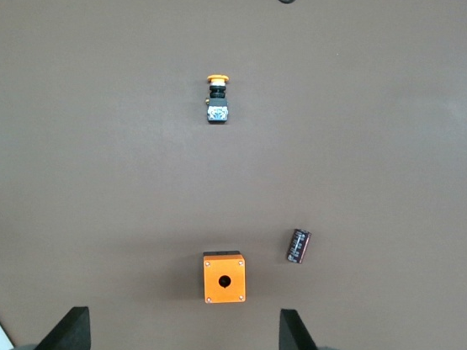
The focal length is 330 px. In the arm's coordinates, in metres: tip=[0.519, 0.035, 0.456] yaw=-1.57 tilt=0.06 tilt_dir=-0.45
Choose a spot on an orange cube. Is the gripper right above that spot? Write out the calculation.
Orange cube: at (225, 277)
Spot straight below the gripper: (194, 215)
Gap right in the picture ≈ 0.053 m
Gap up in the picture ≈ -0.106 m
Picture right, in the arm's axes = (cos(yaw), sin(yaw)) = (cos(-1.57), sin(-1.57)) = (0.001, -1.000)
Picture up, in the arm's axes = (-sin(yaw), cos(yaw)) = (1.000, 0.001)
Move = gap right · picture right + gap up · picture up = 0.053 · (0.001, -1.000) + (-0.106) · (1.000, 0.001) = (-0.106, -0.053) m
Goal = tip + move = (0.519, 0.035) + (-0.106, -0.053) = (0.413, -0.018) m
Length of the move = √((-0.106)² + (-0.053)²) = 0.119 m
Lined up (within 0.02 m)? 0.119 ≥ 0.02, so no
